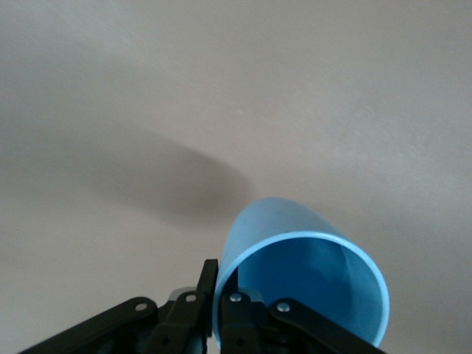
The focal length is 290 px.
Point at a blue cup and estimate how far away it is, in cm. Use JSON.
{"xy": [287, 254], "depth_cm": 22.3}
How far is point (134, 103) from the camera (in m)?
0.258
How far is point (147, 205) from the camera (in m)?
0.283
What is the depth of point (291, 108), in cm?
26.4
